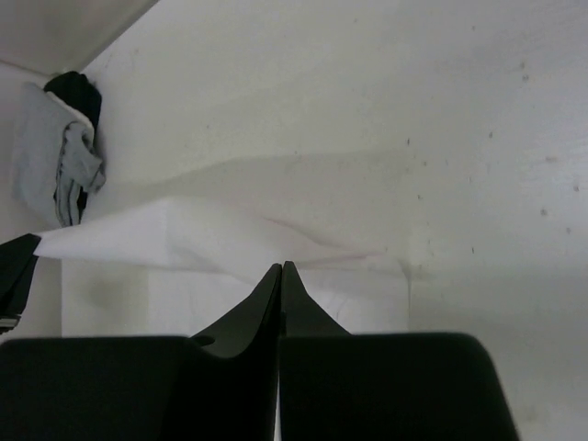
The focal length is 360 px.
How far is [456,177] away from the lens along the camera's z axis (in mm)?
231

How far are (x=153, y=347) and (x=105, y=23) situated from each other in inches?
27.54

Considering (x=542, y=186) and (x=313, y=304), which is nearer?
(x=313, y=304)

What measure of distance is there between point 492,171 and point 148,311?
42.8cm

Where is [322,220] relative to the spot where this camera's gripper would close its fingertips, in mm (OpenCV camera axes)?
(27, -22, 147)

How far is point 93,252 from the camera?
1.084 feet

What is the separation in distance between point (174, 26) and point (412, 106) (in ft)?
1.15

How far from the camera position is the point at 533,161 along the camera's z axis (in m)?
0.20

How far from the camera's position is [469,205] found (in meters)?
0.23

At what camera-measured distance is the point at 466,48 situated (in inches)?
9.02

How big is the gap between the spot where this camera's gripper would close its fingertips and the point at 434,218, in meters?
0.13

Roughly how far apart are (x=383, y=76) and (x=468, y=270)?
150mm

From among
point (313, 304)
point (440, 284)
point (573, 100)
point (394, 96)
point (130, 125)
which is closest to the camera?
point (313, 304)

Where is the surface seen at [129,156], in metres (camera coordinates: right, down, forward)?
(-0.239, -0.097, 0.516)

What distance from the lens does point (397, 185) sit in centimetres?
25.6

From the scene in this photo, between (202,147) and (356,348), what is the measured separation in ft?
1.31

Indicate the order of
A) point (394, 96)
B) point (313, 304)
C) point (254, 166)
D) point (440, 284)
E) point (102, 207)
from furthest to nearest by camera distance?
point (102, 207) > point (254, 166) > point (394, 96) > point (440, 284) > point (313, 304)

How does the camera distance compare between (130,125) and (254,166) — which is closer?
(254,166)

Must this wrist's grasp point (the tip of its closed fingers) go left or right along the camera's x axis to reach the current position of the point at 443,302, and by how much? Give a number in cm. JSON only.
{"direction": "right", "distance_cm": 10.1}

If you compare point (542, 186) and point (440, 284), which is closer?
point (542, 186)

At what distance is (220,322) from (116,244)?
0.28 m

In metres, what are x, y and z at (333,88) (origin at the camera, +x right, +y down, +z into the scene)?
(0.031, -0.110, 0.294)

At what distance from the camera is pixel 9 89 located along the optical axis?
700 mm

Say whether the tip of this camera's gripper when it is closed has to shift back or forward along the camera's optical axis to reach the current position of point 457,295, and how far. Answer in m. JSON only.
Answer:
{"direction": "forward", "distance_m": 0.079}

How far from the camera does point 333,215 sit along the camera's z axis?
29.0 centimetres

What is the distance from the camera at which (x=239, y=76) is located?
36.9 cm

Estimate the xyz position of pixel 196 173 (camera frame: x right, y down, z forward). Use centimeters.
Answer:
(-11.3, -5.8, 41.1)
